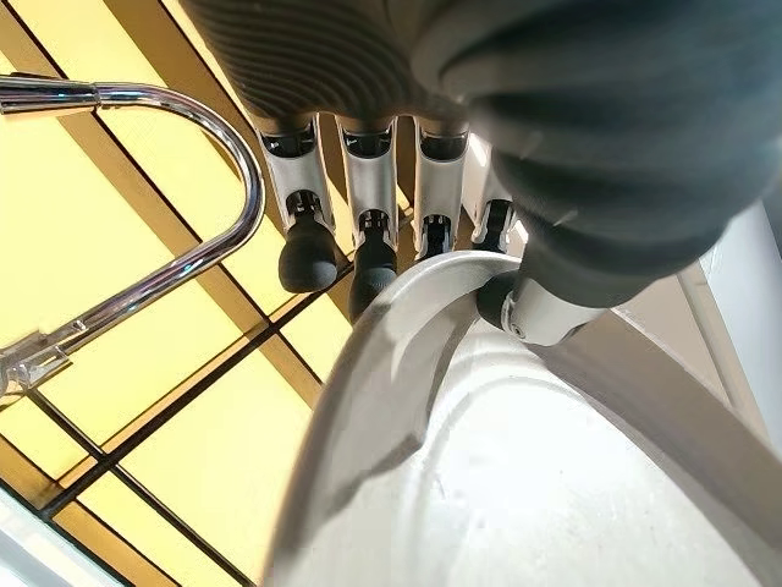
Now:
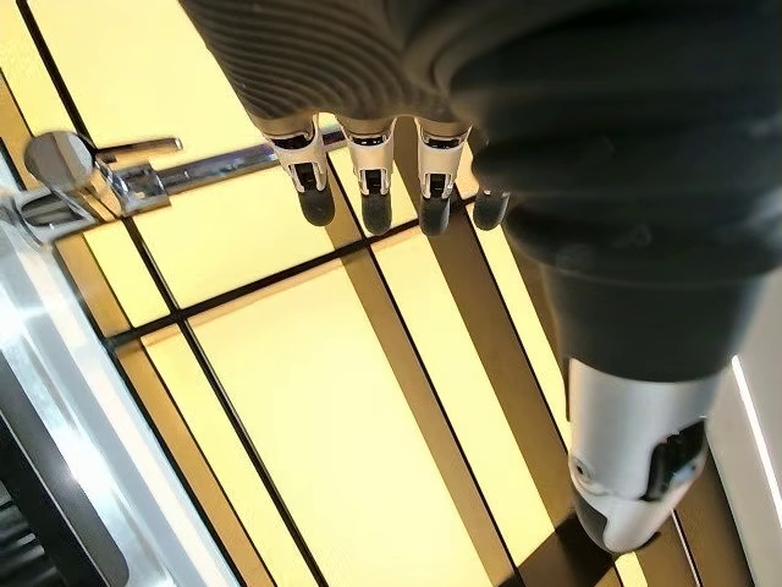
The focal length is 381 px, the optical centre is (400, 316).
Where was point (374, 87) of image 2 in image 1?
on the gripper
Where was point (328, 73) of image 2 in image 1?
on the gripper
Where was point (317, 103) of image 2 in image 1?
on the gripper
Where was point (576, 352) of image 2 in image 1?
on the gripper
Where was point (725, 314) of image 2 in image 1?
on the gripper
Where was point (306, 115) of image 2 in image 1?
on the gripper
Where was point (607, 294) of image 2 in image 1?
on the gripper
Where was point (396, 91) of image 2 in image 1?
on the gripper
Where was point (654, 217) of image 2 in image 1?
on the gripper
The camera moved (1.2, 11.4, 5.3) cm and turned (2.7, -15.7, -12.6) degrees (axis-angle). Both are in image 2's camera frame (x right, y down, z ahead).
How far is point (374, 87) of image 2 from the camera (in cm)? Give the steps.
Same point in image 1: it moves with the camera, so can't triangulate
Estimated depth ~ 7.0 cm
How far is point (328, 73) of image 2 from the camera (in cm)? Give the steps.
Same point in image 1: it moves with the camera, so can't triangulate
Estimated depth ~ 6.9 cm
